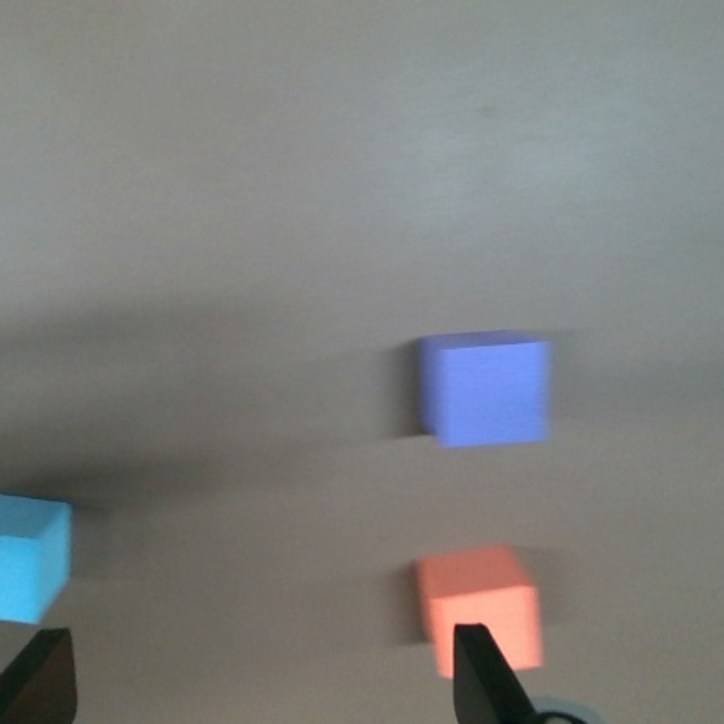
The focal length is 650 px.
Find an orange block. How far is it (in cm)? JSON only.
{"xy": [483, 606], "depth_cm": 41.3}
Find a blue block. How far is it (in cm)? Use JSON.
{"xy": [7, 558], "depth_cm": 40.2}
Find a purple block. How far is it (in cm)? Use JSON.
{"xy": [486, 388], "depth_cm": 37.3}
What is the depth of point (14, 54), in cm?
37.8
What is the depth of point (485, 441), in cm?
38.2
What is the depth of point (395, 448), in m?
0.447
